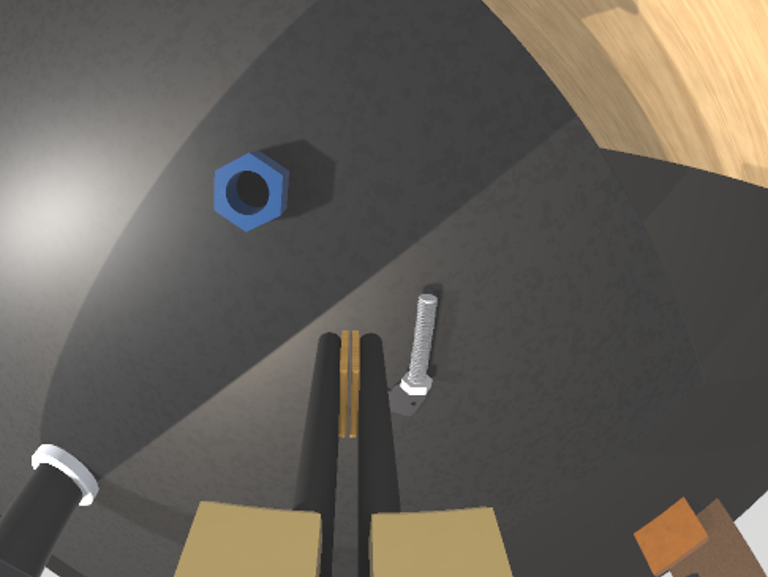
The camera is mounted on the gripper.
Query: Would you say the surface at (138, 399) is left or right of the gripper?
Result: It's left for the surface at (138, 399).
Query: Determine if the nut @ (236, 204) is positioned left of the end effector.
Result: Yep
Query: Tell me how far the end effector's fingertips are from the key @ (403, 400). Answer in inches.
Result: The key @ (403, 400) is 7.4 inches away.
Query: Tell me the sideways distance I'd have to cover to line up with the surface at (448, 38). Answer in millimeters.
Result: 54 millimeters right to line up with the surface at (448, 38).
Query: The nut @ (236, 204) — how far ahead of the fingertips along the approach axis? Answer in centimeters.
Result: 12.5 centimeters ahead.
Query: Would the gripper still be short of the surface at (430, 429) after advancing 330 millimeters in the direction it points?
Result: Nope
